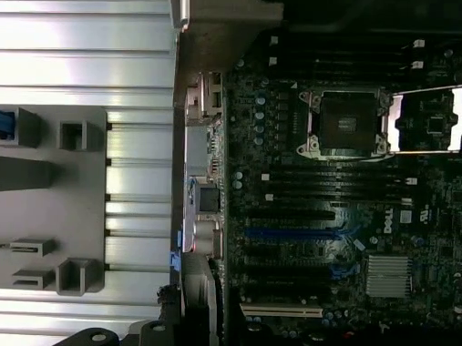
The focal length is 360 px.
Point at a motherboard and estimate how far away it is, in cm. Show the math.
Pixel: (348, 222)
Opposite edges: (341, 37), (341, 328)
Span in the image = 328 − 37 = 291 px
Real span ≈ 30.5 cm
Distance = focal length × real span / span in the image = 360 × 30.5 / 291 = 37.7 cm
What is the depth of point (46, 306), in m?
0.42
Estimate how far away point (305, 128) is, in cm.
37.1
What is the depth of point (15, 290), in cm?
41.6
